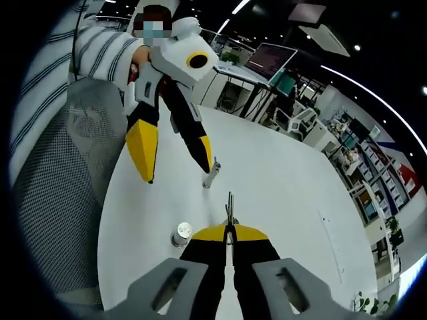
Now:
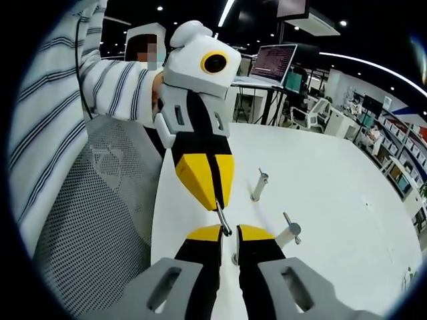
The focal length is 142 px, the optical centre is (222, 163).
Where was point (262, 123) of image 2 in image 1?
[241, 115]
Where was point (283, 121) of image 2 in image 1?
[265, 119]
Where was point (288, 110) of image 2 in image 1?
[273, 110]
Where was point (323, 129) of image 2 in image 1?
[303, 137]
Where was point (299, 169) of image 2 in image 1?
[260, 167]
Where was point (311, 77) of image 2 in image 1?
[306, 86]
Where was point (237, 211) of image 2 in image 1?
[187, 194]
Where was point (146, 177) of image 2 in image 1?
[112, 146]
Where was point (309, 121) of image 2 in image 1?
[291, 125]
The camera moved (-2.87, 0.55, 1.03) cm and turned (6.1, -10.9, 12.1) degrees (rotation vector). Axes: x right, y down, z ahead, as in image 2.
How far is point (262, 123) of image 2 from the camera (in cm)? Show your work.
In image 1: (241, 115)
Lens distortion: small
Without the rotation = (241, 115) rotated by (-6.1, 10.9, -12.1) degrees = (259, 124)
Parallax in x = 259 - 262 = -3 px, too small to triangulate
Depth by eye ≈ 84.8 cm
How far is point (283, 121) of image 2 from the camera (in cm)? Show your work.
In image 1: (265, 119)
Lens distortion: too large to triangulate
Depth by eye ≈ 205.5 cm
